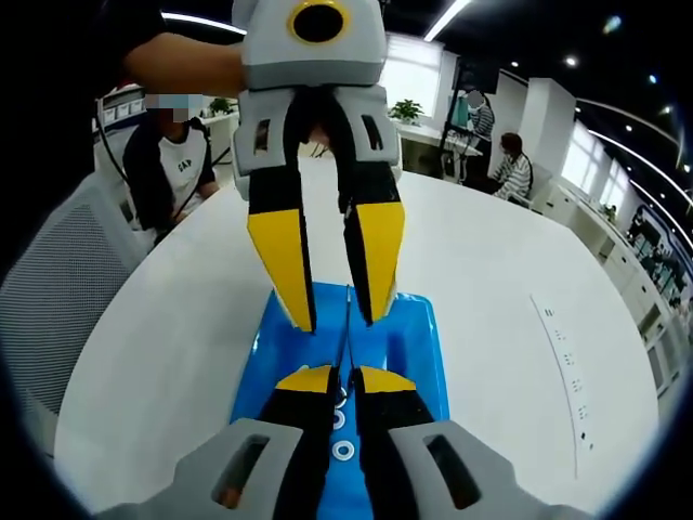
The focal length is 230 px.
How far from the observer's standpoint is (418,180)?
1.859ft

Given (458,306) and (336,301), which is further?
(458,306)

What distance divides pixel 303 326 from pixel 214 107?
3905 millimetres

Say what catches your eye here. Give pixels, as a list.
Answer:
- tweezers [347, 326]

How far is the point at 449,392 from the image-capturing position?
0.16 metres

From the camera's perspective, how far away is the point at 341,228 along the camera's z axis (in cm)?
33.5

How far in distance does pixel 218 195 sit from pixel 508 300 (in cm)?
52.8

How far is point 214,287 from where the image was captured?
0.22m

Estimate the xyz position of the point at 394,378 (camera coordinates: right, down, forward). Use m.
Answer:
(0.020, 0.050, 0.090)

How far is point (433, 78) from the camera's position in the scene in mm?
2782

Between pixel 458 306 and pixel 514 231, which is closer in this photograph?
pixel 458 306

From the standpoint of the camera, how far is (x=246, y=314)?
0.20 metres

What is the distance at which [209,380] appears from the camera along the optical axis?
14.5 cm

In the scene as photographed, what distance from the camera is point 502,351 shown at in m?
0.20

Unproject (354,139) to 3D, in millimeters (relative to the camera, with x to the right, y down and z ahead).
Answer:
(3, -59, 96)

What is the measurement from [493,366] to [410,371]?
103 millimetres

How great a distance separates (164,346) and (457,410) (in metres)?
0.27

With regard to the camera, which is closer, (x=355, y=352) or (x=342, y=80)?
(x=342, y=80)
